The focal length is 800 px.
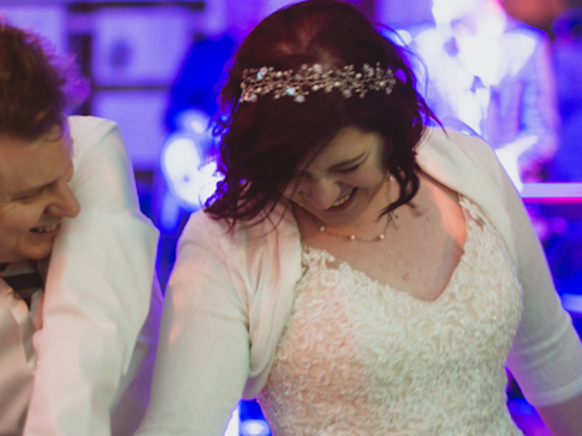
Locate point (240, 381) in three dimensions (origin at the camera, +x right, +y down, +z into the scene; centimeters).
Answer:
(-7, 22, 109)

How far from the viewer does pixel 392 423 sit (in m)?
1.18

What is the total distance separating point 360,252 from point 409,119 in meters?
0.21

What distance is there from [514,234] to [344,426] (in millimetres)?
428

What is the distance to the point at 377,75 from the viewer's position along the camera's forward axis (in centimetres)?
114

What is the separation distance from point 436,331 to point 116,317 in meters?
0.48

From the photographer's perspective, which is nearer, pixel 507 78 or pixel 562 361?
pixel 562 361

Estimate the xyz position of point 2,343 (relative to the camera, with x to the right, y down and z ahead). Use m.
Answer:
(-0.40, 0.17, 1.07)

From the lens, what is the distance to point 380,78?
45.1 inches

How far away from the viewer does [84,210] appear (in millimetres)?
1011

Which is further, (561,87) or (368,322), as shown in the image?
(561,87)

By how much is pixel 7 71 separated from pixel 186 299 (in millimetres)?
395

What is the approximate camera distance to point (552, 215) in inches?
157

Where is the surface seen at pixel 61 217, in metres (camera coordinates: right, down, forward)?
(-0.29, 0.00, 0.98)

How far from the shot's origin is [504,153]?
10.6 ft

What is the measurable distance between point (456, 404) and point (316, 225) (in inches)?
13.1

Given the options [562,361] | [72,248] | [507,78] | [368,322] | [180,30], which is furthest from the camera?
[180,30]

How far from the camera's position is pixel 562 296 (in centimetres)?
353

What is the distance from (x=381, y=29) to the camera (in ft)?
4.22

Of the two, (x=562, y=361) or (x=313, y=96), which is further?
(x=562, y=361)

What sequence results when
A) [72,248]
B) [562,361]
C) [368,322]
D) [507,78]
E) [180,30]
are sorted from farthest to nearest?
[180,30] > [507,78] > [562,361] > [368,322] > [72,248]

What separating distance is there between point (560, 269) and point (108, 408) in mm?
3065

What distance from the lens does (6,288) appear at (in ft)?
3.48
